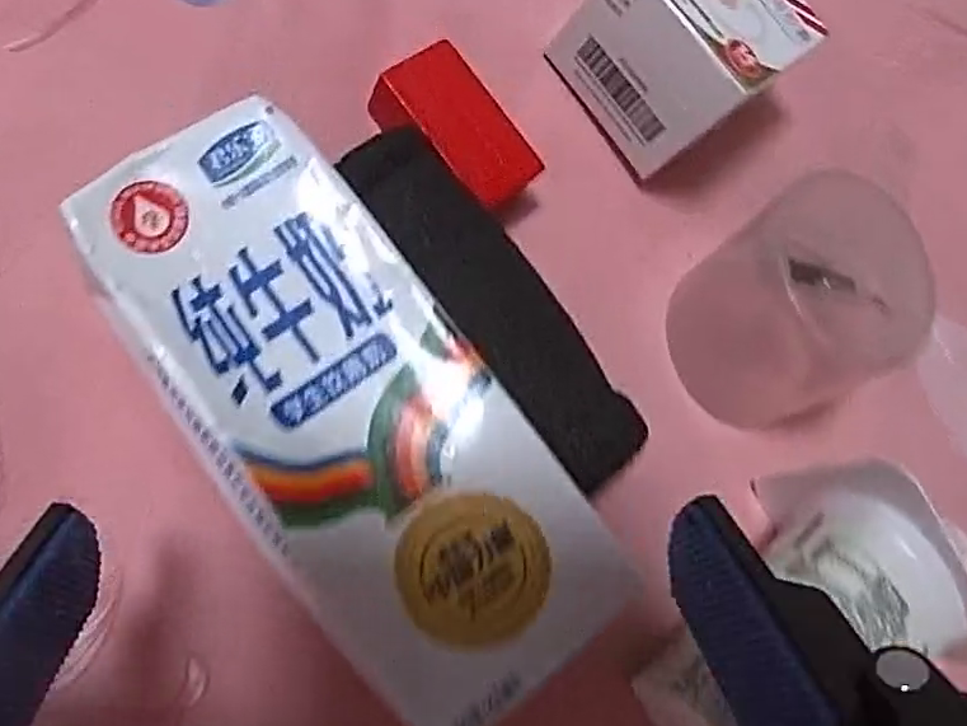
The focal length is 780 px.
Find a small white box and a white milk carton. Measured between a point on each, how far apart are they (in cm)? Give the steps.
Small white box: pixel (695, 23), depth ≈ 15.6 cm
White milk carton: pixel (364, 443), depth ≈ 12.9 cm
Gap in the image plane ≈ 11.2 cm
Depth gap = 15.6 − 12.9 = 2.7 cm
Distance = √(gap in the image plane² + depth gap²) = √(11.2² + 2.7²) = 11.5 cm
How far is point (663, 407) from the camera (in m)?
0.18
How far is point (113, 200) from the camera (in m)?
0.14
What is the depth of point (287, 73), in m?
0.18
